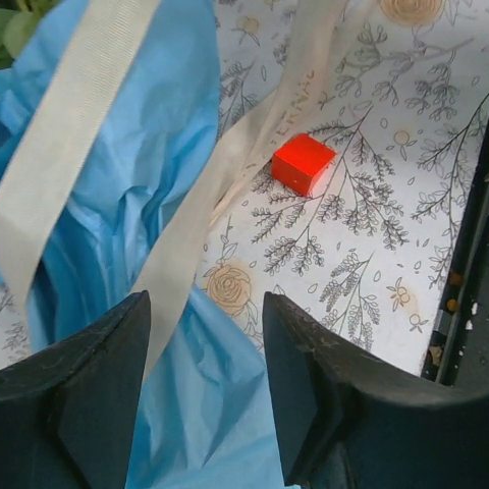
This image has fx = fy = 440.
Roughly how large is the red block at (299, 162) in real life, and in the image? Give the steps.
True span ~ 3.3 cm
Edges: (286, 185), (314, 139)
Span in pixels = sqrt((314 - 286)**2 + (185 - 139)**2) = 54 px
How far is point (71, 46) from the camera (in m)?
0.173
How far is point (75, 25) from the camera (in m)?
0.179
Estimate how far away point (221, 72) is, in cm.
28.5
